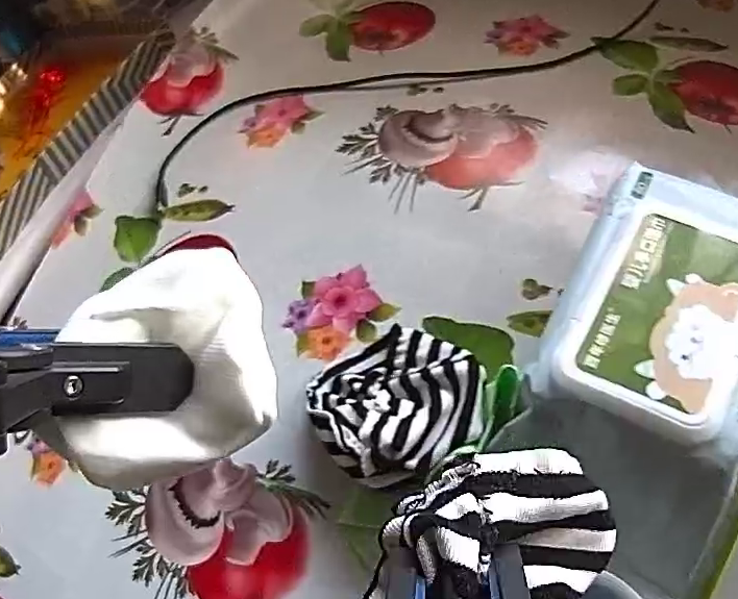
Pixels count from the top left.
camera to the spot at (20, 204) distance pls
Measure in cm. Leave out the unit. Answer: 47
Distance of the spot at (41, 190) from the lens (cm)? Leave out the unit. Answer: 49
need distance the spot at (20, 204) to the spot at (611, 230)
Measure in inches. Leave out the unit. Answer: 18
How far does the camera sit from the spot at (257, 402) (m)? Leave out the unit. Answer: 0.17
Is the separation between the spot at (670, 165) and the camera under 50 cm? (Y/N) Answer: Y
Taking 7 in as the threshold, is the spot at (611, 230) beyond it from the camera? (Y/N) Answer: Y
